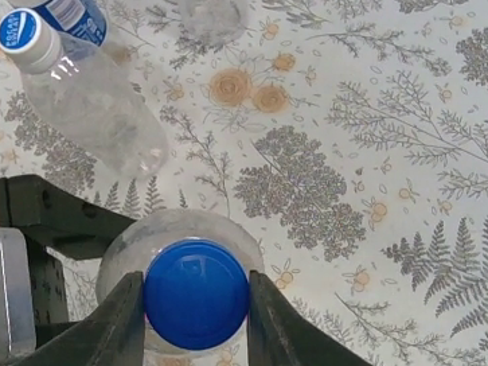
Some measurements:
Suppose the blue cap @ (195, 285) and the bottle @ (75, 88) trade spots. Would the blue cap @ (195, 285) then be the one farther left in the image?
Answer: yes
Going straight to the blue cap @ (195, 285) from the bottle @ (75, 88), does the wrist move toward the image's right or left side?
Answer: right
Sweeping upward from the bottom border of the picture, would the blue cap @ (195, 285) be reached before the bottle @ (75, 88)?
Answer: yes
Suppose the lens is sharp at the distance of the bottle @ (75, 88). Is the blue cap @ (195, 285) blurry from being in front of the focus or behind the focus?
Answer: in front of the focus
